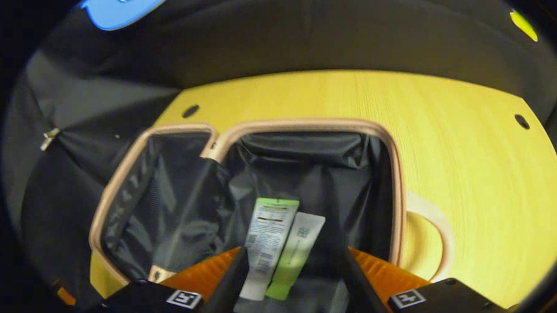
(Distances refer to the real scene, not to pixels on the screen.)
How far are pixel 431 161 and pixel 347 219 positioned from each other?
0.17 m

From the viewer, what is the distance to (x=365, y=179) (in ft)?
0.76

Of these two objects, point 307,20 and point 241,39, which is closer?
point 307,20

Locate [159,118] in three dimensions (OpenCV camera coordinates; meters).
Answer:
(-0.362, -0.137, 0.510)

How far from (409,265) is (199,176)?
0.950 feet

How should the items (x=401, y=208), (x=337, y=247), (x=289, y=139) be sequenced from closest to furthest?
(x=401, y=208) < (x=337, y=247) < (x=289, y=139)

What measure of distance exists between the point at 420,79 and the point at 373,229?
1.363ft

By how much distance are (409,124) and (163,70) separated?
568mm

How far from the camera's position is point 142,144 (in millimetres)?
343

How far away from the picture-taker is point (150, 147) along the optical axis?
33.3cm

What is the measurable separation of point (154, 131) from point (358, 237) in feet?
1.35

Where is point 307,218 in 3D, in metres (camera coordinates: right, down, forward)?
(0.034, 0.084, 0.222)

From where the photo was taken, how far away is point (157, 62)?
36.1 centimetres

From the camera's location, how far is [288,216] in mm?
229

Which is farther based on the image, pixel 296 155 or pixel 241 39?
pixel 241 39

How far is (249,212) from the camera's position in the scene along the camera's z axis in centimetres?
25.3

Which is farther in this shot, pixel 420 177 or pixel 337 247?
pixel 420 177

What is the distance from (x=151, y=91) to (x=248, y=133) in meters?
0.40

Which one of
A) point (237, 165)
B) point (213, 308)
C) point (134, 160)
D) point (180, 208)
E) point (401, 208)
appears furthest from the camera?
point (134, 160)

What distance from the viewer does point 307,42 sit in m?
0.33

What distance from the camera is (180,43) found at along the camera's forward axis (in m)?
0.31

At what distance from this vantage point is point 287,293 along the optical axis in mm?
170

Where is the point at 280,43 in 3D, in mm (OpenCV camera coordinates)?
(-1, -259, 336)
